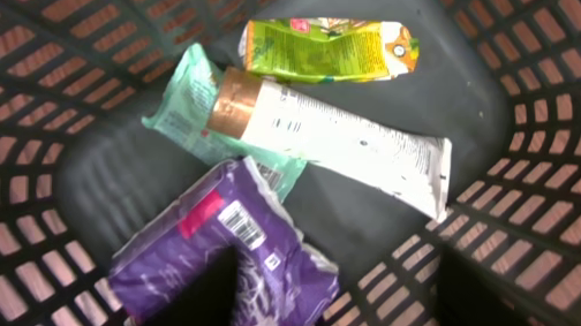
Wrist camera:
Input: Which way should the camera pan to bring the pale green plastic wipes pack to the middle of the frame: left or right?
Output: left
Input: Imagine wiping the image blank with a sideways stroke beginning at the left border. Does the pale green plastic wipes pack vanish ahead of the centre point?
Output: yes
